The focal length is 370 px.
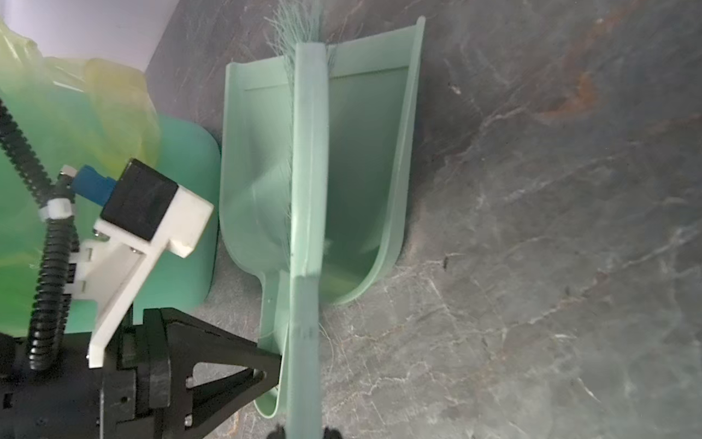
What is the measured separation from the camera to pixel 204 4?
0.377 meters

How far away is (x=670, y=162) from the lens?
132 millimetres

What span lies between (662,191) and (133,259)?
20.3cm

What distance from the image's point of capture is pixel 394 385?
0.647 ft

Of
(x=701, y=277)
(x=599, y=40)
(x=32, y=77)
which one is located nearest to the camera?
(x=701, y=277)

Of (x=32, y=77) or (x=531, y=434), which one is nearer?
(x=531, y=434)

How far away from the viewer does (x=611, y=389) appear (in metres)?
0.138

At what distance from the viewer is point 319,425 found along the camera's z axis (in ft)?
0.266

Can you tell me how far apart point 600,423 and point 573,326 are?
0.032m

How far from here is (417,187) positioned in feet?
0.637

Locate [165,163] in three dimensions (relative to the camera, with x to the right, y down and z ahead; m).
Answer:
(-0.152, -0.043, 0.286)

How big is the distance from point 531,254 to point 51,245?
0.641 ft

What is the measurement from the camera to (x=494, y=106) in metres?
0.170

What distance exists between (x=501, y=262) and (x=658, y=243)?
0.048 metres

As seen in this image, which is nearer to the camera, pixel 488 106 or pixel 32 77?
pixel 488 106

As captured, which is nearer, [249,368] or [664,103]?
[664,103]

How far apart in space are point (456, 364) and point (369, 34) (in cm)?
17.2

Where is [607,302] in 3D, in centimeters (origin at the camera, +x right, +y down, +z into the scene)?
(8.8, 2.7, 14.0)

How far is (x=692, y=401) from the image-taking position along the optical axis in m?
0.125

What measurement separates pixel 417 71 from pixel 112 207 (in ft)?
0.516

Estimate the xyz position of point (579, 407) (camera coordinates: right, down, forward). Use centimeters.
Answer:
(8.2, 6.5, 14.3)

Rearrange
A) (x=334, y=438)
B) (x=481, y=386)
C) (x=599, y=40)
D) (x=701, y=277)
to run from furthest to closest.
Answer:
(x=481, y=386)
(x=599, y=40)
(x=701, y=277)
(x=334, y=438)

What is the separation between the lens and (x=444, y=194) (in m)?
0.184
